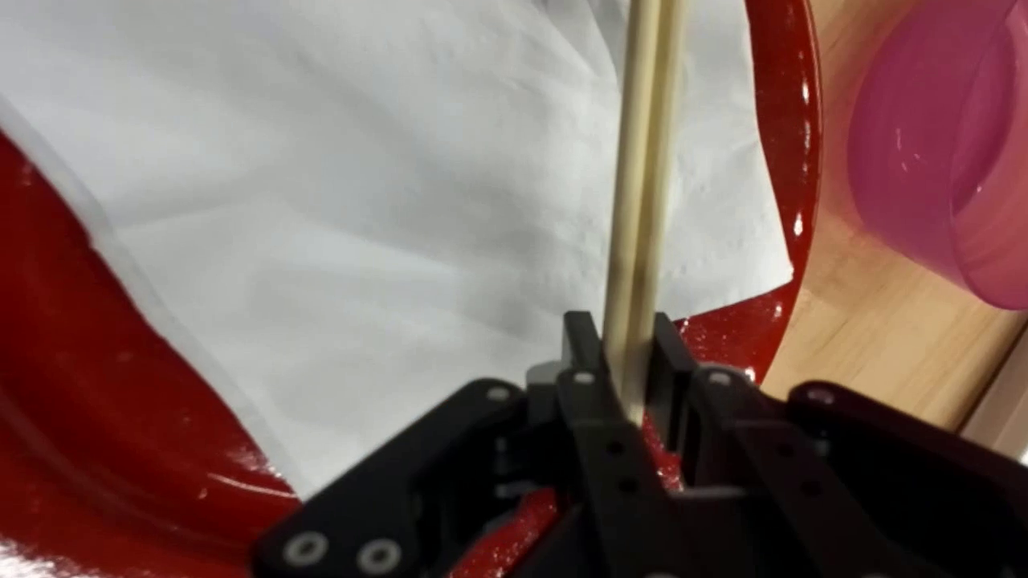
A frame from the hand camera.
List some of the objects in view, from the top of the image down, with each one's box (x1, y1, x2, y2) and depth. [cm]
- red plate: [0, 0, 822, 578]; 14.8 cm
- pink plastic cup: [849, 0, 1028, 309]; 16.7 cm
- white paper napkin: [0, 0, 791, 496]; 15.0 cm

